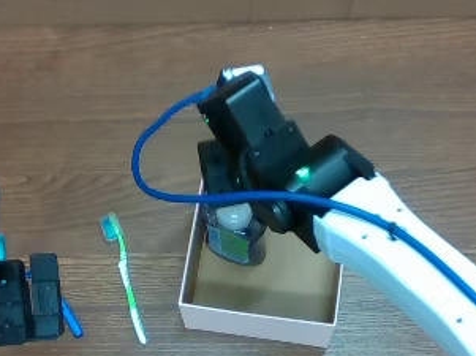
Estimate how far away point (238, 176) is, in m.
0.68
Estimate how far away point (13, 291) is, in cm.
54.3
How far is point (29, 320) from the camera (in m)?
0.55
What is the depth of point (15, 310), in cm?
54.5
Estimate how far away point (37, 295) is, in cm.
56.3
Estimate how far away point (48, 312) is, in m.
0.56
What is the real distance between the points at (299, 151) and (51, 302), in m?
0.24
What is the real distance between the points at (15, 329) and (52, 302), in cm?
3.6
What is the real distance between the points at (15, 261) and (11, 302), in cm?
3.1
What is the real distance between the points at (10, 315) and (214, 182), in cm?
26.0
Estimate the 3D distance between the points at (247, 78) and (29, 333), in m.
0.27
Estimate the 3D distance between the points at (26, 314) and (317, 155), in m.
0.25
